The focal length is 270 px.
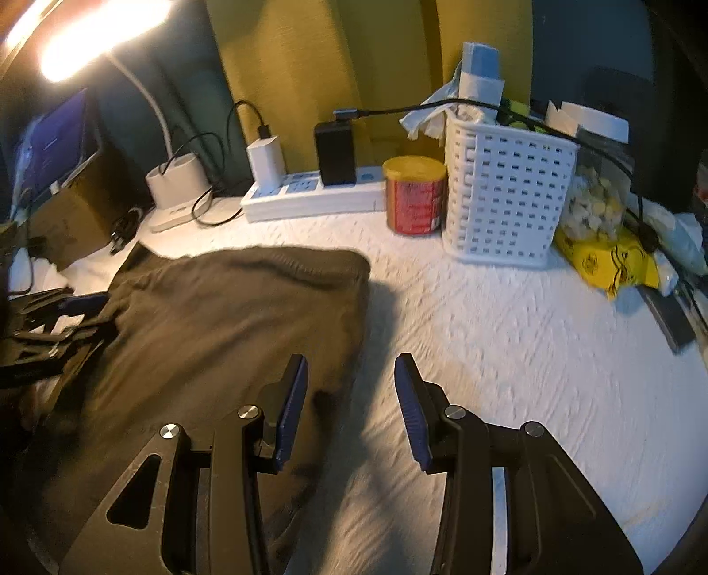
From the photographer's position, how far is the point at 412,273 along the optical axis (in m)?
0.21

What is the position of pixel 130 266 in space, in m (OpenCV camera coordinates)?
(-0.239, -0.023, 0.224)

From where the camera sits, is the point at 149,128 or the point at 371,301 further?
the point at 149,128

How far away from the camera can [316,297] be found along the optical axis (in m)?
0.17

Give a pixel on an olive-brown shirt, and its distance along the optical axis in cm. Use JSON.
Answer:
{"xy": [230, 319], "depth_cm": 17.2}

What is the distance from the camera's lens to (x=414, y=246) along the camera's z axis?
234 millimetres

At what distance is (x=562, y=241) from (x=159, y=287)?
0.37 metres

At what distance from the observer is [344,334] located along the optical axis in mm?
154

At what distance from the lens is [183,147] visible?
30.1cm

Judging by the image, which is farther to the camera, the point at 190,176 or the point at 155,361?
the point at 190,176

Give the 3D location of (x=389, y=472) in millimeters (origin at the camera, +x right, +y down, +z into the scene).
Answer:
(19, 91, 111)

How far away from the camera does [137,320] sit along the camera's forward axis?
0.586ft

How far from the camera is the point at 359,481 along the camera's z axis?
109mm

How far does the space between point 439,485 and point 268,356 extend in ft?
0.39

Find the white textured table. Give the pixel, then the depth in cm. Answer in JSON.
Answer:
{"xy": [508, 354], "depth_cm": 14.8}

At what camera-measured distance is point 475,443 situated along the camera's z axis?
0.200 feet

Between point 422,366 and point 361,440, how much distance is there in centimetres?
5.6

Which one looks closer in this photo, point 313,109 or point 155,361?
point 155,361

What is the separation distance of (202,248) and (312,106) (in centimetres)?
19.6
